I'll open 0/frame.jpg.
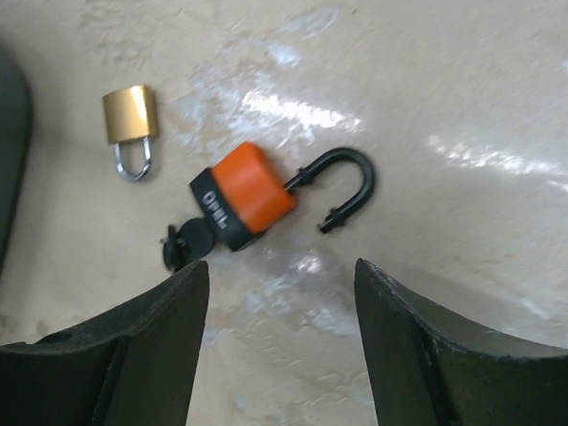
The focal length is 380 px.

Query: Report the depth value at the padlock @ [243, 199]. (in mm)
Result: 189
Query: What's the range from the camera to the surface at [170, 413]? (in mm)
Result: 100
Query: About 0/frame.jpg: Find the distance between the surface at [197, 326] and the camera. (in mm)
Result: 128
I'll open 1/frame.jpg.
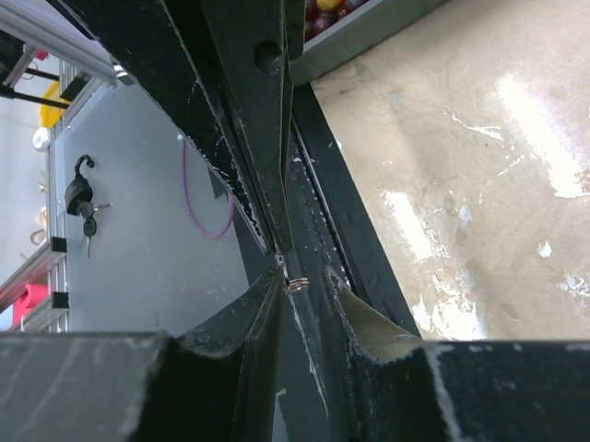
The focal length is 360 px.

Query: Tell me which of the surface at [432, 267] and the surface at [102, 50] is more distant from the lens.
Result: surface at [102, 50]
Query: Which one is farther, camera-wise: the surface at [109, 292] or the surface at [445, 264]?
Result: surface at [109, 292]
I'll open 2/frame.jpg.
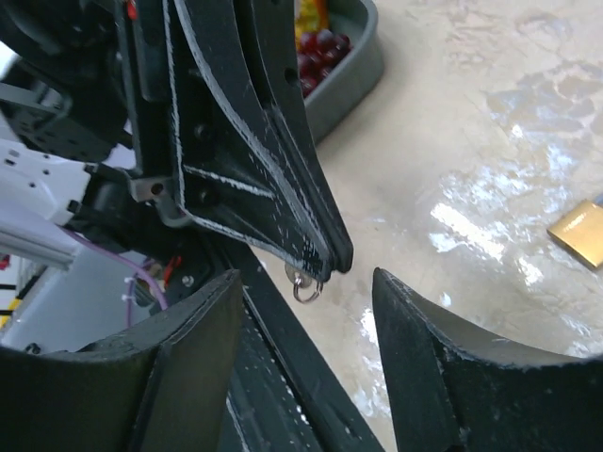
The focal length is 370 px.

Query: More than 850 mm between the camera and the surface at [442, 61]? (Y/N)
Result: N.
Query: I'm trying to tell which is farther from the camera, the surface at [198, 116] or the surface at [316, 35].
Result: surface at [316, 35]
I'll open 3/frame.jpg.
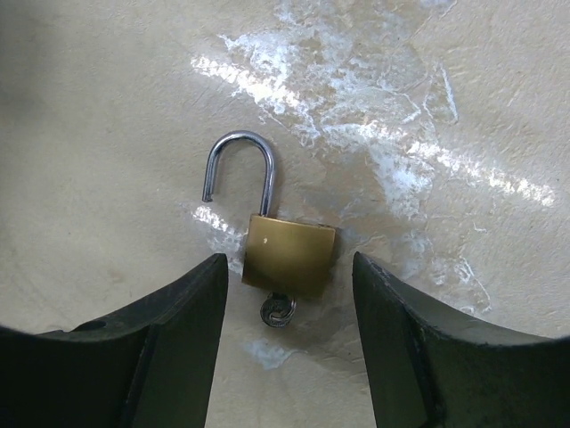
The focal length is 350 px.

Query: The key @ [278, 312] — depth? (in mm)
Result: 163
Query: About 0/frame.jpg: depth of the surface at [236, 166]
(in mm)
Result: 191
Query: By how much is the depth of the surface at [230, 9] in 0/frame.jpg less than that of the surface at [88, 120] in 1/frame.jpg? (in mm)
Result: 510
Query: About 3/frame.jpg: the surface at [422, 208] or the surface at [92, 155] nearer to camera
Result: surface at [422, 208]
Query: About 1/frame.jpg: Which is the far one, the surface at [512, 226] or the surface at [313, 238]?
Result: surface at [313, 238]
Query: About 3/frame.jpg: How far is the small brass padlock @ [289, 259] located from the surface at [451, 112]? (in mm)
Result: 88
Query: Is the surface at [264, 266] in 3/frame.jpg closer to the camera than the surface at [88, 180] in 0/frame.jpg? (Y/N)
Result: Y.
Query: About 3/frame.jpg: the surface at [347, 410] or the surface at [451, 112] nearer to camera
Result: surface at [451, 112]
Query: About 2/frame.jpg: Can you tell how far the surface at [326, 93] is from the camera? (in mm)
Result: 376
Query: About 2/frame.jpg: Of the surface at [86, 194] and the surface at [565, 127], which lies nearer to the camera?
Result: surface at [565, 127]
